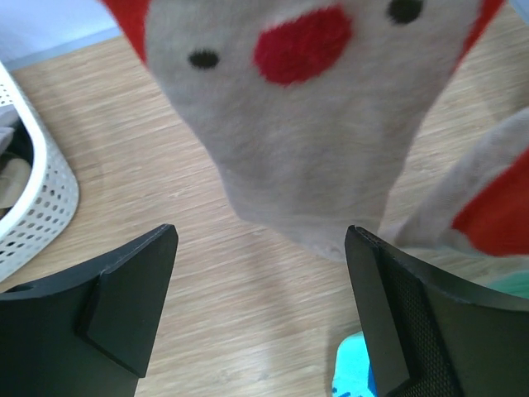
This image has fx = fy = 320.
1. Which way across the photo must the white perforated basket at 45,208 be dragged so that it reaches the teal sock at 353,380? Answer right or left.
Right.
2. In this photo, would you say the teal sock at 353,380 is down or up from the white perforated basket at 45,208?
Down.
